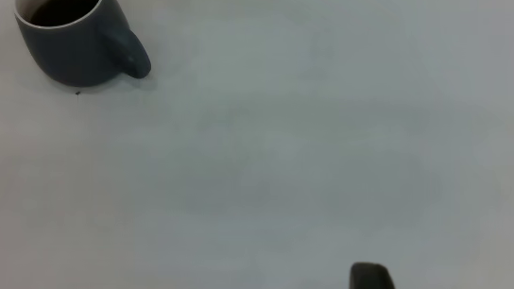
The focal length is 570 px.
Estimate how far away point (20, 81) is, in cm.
57.4
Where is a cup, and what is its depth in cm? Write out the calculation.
Location: (71, 27)
Opposite edges: (33, 57), (120, 7)
Span in the image = √((120 − 33)² + (57 − 7)²) = 100 px
Physical span ≈ 9.4 cm
Distance = focal length × physical span / span in the image = 570 × 9.4 / 100 = 53.6 cm
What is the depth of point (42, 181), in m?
0.520
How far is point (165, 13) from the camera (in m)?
0.616
